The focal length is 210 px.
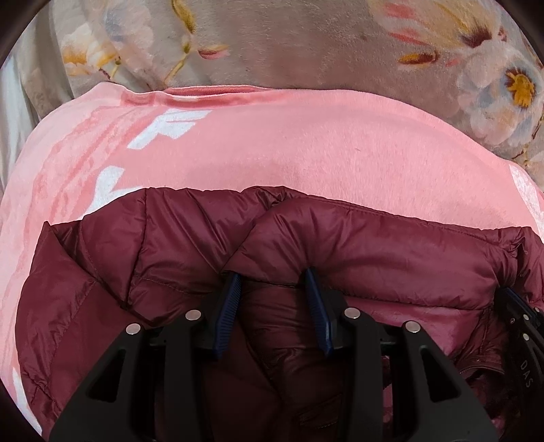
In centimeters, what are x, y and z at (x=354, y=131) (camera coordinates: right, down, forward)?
(7.4, -8.0, 16.6)

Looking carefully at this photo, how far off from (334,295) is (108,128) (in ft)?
1.10

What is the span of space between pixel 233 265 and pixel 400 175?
138 mm

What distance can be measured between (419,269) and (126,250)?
0.16 m

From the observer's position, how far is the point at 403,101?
0.667 feet

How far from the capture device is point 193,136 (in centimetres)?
19.9

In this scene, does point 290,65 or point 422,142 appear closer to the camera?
point 422,142

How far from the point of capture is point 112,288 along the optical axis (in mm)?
91

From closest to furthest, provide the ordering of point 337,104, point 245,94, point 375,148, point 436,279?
point 436,279 < point 375,148 < point 337,104 < point 245,94

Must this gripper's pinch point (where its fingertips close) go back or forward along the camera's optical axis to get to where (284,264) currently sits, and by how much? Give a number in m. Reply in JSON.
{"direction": "back", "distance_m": 0.025}

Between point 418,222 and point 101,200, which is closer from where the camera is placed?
point 418,222

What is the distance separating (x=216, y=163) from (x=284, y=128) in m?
0.07

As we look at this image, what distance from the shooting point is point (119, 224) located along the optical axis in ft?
0.35

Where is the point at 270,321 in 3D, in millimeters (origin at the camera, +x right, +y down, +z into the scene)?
(-1, 50, 94)

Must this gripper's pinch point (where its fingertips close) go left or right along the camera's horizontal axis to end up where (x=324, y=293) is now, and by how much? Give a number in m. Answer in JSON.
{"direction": "right", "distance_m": 0.023}

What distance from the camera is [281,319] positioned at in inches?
3.68

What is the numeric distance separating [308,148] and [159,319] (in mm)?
158

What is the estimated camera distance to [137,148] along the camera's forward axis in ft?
0.65

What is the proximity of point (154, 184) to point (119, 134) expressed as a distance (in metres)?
0.14

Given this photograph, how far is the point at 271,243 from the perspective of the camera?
0.348 feet

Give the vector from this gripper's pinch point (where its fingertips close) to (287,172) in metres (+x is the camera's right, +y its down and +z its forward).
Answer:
(0.012, -0.070, 0.022)

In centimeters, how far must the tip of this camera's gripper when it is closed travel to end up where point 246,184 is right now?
6.8

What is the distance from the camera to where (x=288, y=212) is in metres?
0.11

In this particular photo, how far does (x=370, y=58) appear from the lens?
0.17m

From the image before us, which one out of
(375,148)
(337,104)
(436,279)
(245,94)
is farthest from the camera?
(245,94)

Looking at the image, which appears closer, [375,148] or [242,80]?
[375,148]

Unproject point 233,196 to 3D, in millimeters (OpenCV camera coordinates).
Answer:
(-24, -15, 127)
